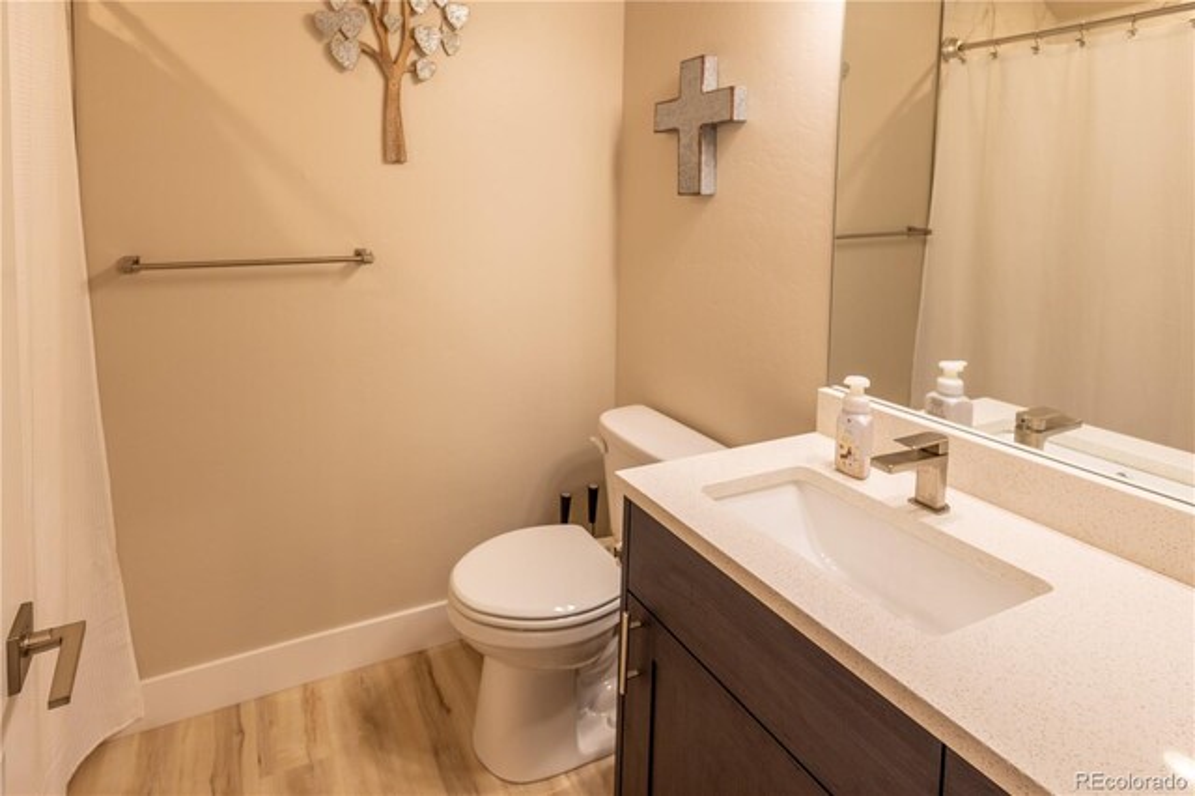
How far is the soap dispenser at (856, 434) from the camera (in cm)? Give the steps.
Edge pixels: (857, 375), (851, 478)
True size ~ 17.4 cm
Apparent size = sqrt((857 - 851)**2 + (478 - 375)**2) = 103 px
Focal length ~ 760 px
Depth = focal length * true size / apparent size = 760 * 17.4 / 103 = 128.4 cm
